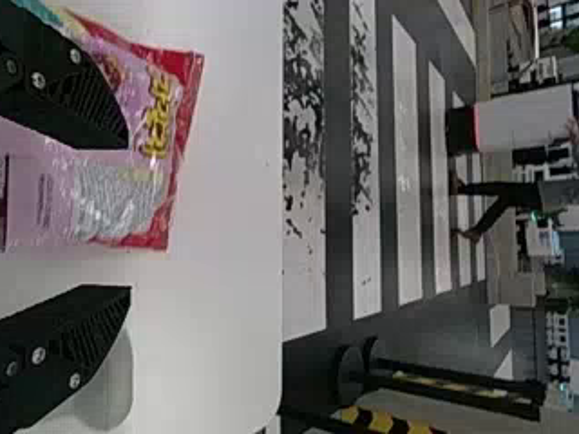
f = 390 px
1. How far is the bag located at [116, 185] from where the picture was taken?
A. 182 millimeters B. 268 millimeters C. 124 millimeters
B.
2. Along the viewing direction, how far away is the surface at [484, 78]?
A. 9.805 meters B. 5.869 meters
B.
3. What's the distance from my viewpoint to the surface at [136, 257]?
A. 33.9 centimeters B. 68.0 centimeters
A.
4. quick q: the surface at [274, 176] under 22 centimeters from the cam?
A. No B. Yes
A.
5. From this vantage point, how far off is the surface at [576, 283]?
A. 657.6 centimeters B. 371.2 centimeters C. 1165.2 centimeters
C.
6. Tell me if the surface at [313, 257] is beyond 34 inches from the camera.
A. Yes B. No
A.
